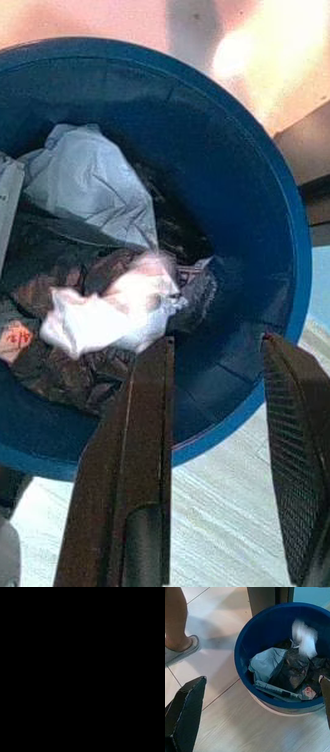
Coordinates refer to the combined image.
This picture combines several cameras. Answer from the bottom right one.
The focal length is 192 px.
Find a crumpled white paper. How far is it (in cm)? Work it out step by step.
Location: (305, 637)
Edge pixels: (304, 622), (304, 656)
Apparent size = 656 - 622 = 34 px
True size ~ 10.1 cm
Depth = focal length * true size / apparent size = 192 * 10.1 / 34 = 57.0 cm
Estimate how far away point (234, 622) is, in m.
0.863
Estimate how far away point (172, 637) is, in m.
0.716
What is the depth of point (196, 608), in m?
0.936
